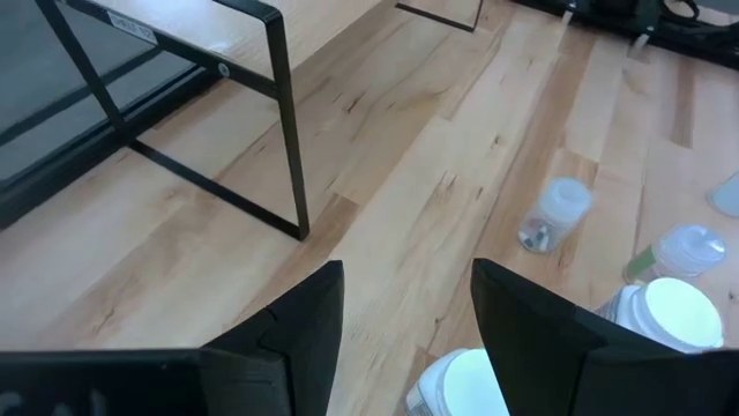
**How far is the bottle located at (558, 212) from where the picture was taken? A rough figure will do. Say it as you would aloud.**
Eleven inches.

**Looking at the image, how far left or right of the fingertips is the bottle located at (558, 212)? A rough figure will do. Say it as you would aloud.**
Right five inches.

